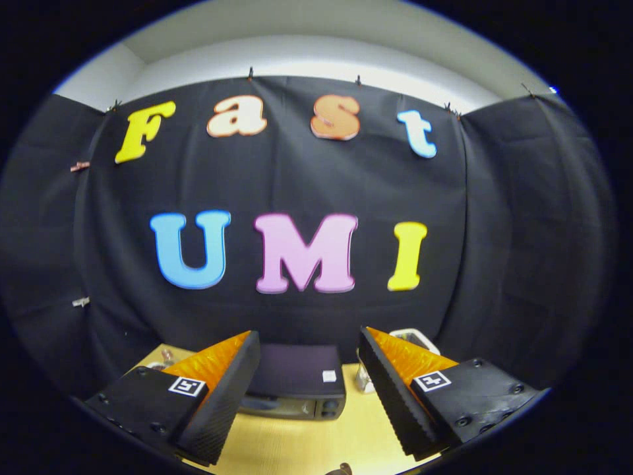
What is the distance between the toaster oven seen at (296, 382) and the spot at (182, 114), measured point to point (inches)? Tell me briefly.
Straight line: 47.5 inches.
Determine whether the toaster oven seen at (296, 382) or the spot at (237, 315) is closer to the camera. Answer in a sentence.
The toaster oven seen at (296, 382) is in front.
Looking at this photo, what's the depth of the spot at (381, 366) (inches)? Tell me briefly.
Approximately 3.6 inches.
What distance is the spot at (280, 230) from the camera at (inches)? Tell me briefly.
29.1 inches from the camera.
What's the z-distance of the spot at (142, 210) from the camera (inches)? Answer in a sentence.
I'd estimate 26.5 inches.
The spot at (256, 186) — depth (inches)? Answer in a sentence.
I'd say 28.7 inches.
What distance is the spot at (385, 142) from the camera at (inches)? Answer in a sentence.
The depth is 30.4 inches.
